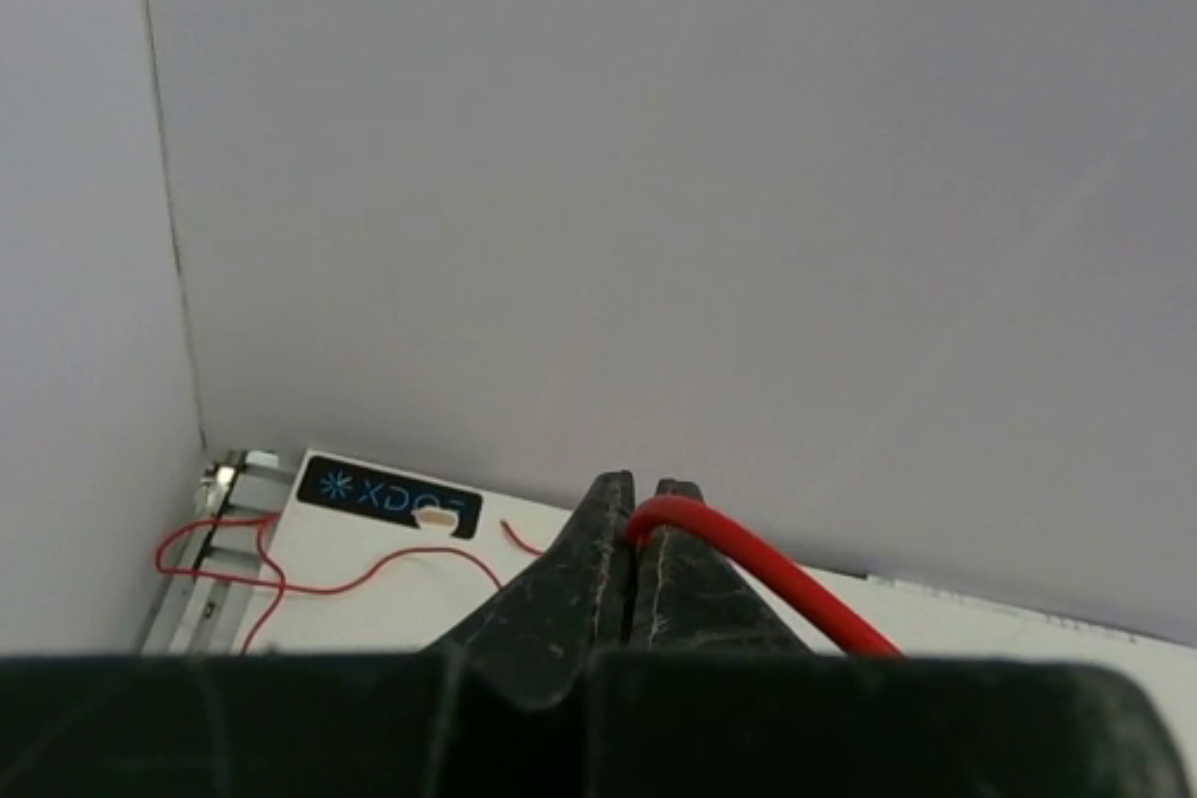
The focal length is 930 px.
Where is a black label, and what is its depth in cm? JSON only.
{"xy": [364, 492], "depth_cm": 58.2}
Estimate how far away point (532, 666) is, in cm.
7.5
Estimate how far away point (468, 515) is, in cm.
59.7
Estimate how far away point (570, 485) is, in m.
0.61
